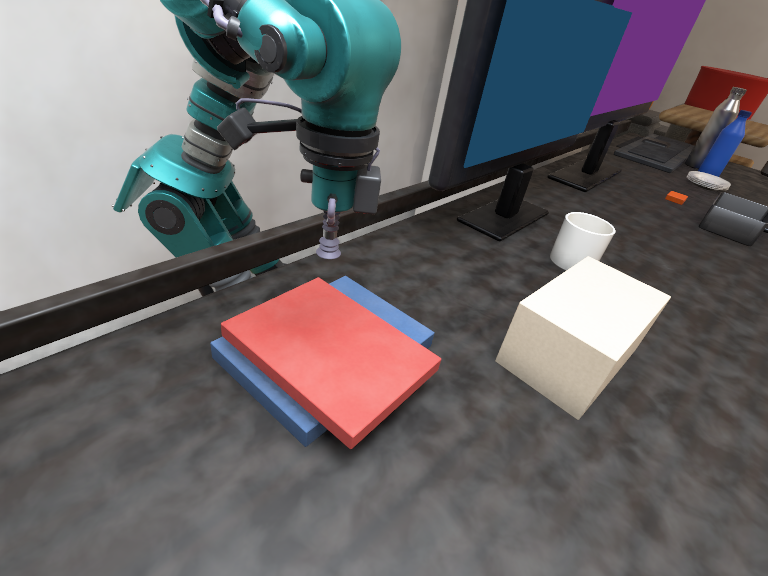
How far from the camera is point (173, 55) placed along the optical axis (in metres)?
1.229

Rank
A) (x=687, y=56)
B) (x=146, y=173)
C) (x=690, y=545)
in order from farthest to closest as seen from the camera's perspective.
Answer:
(x=687, y=56), (x=146, y=173), (x=690, y=545)

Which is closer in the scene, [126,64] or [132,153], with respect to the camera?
[126,64]

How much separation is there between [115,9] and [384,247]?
0.967 meters

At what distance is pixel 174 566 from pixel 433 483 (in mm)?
247

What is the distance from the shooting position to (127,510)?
381mm

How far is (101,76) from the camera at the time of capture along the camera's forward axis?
112.7 centimetres

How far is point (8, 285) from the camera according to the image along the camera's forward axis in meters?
1.202

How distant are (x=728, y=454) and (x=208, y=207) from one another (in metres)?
1.019

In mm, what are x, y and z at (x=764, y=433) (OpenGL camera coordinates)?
(517, -198, -574)

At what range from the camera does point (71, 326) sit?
52.8cm

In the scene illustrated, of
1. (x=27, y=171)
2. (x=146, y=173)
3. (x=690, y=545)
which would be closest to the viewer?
(x=690, y=545)

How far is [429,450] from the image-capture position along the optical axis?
1.565ft

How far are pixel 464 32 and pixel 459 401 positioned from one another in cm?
52.7

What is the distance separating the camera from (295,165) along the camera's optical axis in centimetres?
176.0

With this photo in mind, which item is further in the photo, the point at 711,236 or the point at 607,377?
the point at 711,236

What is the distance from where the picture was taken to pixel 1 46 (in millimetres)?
963

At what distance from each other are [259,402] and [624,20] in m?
1.099

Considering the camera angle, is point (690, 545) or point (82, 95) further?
point (82, 95)

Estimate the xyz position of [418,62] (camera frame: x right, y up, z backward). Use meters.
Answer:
(0.164, 1.073, -2.009)

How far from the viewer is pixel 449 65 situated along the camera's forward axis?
2.048m

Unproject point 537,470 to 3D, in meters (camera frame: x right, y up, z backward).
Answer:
(0.173, -0.206, -0.476)

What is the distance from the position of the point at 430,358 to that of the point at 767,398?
1.766 feet
